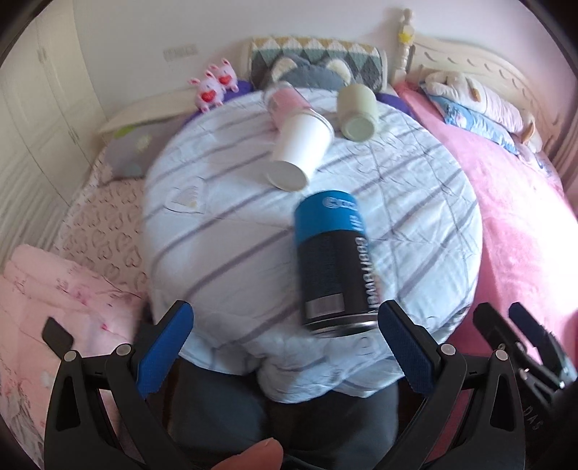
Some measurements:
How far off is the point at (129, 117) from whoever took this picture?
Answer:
1.040 m
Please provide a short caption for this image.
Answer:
Gripper reaching for a cylindrical container
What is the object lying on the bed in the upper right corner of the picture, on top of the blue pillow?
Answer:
A pale plush toy
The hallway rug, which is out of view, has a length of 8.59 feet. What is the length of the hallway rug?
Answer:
8.59 feet
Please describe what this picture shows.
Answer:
A blue-tipped gripper is positioned around a dark cylindrical container with a blue top on a cloth-covered round surface, with other cylindrical items behind it and a pink-covered bed to the right.
